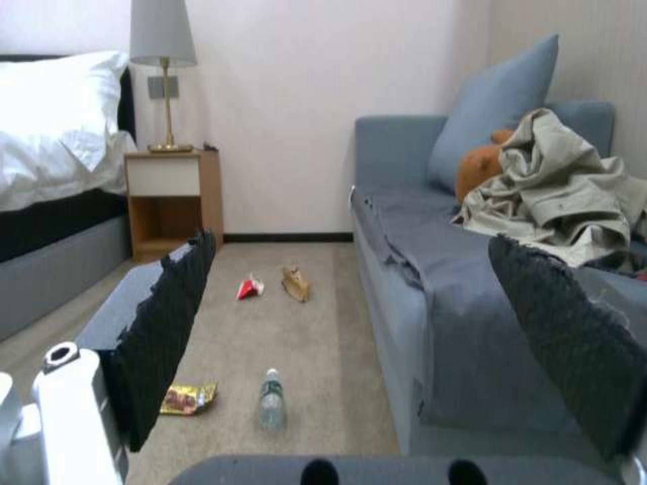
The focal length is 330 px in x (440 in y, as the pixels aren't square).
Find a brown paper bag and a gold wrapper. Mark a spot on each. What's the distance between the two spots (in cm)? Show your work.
Brown paper bag: at (296, 283), depth: about 140.9 cm
Gold wrapper: at (188, 399), depth: about 84.4 cm
Offset across the image: about 28.7 cm
Depth offset = 140.9 - 84.4 = 56.5 cm
Straight-line distance = sqrt(offset across the image^2 + depth offset^2) = sqrt(28.7^2 + 56.5^2) = 63.4 cm
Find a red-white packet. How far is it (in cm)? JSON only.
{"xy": [251, 287], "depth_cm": 141.9}
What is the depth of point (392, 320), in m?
0.662
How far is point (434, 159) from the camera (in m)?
1.680
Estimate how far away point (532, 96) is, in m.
1.172
